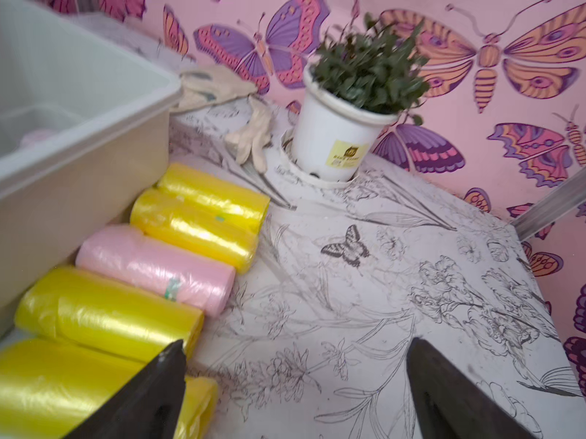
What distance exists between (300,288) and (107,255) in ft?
0.656

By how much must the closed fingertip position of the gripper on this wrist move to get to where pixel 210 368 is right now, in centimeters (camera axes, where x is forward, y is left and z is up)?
(13.5, 7.8, -7.9)

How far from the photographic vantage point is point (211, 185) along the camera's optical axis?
30.4 centimetres

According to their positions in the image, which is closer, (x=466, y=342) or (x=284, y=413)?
(x=284, y=413)

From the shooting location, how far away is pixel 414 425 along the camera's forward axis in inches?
9.86

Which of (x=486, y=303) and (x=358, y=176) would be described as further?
(x=358, y=176)

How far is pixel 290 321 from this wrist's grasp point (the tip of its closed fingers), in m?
0.192

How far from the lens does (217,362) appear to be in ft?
0.772

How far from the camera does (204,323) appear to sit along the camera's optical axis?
0.252 meters

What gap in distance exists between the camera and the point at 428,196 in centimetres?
53.5

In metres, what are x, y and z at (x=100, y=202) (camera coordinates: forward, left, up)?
(0.222, 0.170, 0.014)

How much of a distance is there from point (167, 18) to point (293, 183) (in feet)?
1.713

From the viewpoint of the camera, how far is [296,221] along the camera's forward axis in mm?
375

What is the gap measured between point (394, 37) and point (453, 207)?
1.182ft

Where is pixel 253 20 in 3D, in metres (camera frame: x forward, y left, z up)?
(0.535, 0.086, 0.406)

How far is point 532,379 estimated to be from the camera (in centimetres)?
32.5

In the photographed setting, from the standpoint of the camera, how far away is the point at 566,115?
0.450 metres

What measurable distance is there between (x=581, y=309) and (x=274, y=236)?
0.547 metres

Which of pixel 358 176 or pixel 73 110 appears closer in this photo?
pixel 73 110

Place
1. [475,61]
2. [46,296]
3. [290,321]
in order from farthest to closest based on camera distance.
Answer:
[475,61] → [290,321] → [46,296]

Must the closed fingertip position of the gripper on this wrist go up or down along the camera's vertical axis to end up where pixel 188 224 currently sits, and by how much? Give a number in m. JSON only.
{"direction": "up", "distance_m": 0.044}

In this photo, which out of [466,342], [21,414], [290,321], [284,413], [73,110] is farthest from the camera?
[466,342]

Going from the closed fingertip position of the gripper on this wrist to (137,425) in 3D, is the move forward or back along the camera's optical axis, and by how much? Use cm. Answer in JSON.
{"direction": "back", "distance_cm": 2.5}

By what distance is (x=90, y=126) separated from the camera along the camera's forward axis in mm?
174

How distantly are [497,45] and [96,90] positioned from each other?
0.625m

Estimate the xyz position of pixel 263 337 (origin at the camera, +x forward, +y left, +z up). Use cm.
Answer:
(26.1, 3.1, -11.5)

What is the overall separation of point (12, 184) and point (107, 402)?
140 mm
